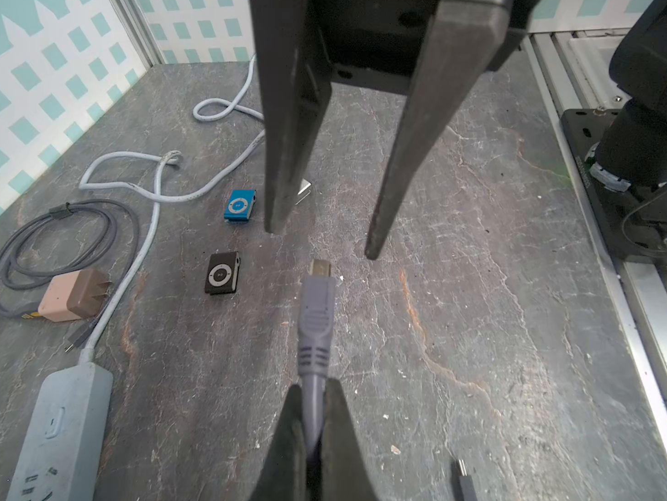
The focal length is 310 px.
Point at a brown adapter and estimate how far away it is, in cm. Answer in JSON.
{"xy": [75, 294], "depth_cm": 29.4}
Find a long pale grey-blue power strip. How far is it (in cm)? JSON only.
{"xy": [56, 468], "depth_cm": 20.7}
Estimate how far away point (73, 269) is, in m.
0.344
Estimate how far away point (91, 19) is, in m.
0.568
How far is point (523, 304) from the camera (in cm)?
25.4
